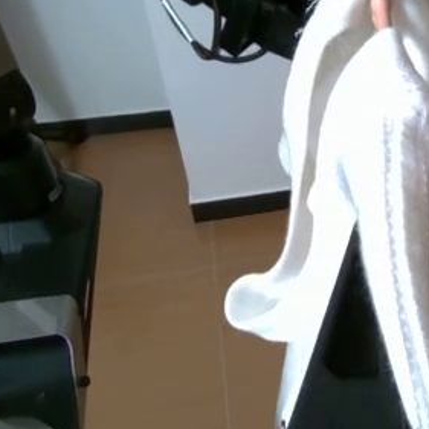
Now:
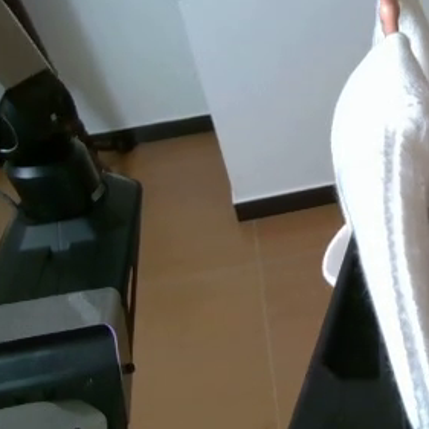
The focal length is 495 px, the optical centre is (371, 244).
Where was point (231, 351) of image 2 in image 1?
[182, 356]
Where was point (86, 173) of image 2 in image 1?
[43, 171]
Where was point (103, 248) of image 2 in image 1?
[58, 251]
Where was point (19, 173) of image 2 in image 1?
out of view
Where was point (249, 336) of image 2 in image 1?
[202, 341]
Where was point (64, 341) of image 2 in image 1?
[14, 351]
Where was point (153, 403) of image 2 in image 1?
[97, 410]
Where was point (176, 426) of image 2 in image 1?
out of view
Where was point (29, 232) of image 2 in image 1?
out of view
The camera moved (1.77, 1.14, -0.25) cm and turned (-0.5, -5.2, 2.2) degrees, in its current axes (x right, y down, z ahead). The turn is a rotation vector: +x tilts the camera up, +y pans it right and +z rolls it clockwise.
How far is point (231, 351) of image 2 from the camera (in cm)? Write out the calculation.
Match in image 1: (182, 356)
Lens distortion: small
Without the rotation = (182, 356) rotated by (0.5, 5.2, -2.2) degrees = (236, 354)
Parallax in x = 236 - 231 = 5 px, too small to triangulate
Depth ~ 158.0 cm
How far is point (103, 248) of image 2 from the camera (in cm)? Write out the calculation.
Match in image 1: (58, 251)
Lens distortion: small
Without the rotation = (58, 251) rotated by (0.5, 5.2, -2.2) degrees = (118, 257)
Parallax in x = 118 - 103 = 15 px
Pixels from centre = 118 - 371 = -253 px
Depth = (focal length * move right - pixels from centre * move ahead) / parallax = (495 * 1.77 - (-253) * (-0.25)) / 15 = (876.15 - 63.25) / 15 = 812.9 / 15 = 54.2 cm
